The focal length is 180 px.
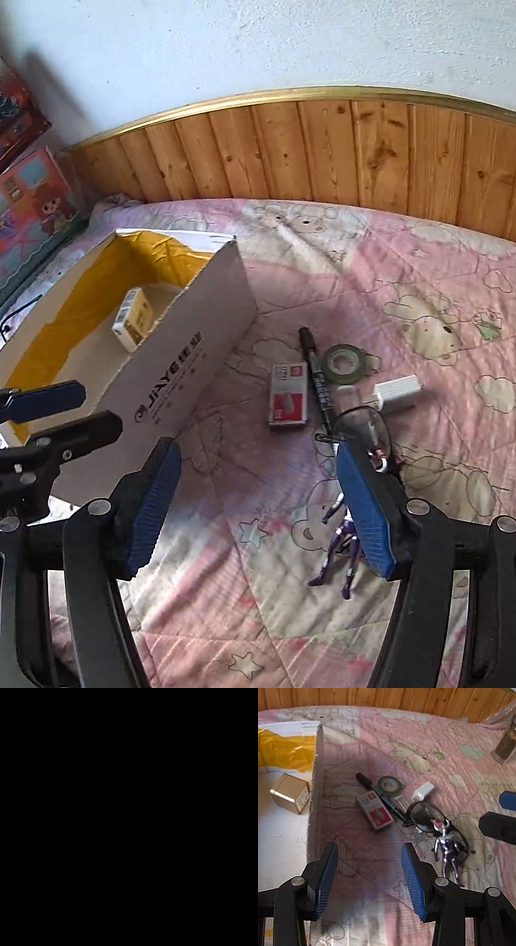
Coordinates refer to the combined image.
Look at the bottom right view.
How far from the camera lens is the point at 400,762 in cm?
39.6

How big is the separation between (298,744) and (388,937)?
343 millimetres

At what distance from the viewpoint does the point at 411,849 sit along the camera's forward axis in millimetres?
112

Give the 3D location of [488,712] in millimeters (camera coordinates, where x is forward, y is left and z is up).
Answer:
(601, -456, 433)

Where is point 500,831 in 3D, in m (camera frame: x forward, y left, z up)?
(0.108, -0.079, -0.012)

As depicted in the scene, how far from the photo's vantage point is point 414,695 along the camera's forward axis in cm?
50.8

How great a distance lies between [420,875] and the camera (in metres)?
0.087

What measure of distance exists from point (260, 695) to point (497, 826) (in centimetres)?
65.4

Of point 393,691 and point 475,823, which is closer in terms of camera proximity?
point 475,823

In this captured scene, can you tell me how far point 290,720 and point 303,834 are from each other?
1.206 feet

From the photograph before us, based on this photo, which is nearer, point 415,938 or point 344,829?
point 415,938

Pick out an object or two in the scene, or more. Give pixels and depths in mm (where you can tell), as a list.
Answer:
- pink quilted bed (429, 746): 462 mm
- keyring (450, 855)
- gold cube box (290, 793): 252 mm
- brown glass jar (510, 743)

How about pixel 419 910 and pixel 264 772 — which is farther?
pixel 264 772

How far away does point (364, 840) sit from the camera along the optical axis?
0.958 feet

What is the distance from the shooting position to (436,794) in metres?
0.377

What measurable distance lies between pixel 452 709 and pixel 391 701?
9.71 inches

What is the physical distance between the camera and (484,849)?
12.99 inches

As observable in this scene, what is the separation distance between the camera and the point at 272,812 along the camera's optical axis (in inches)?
10.77
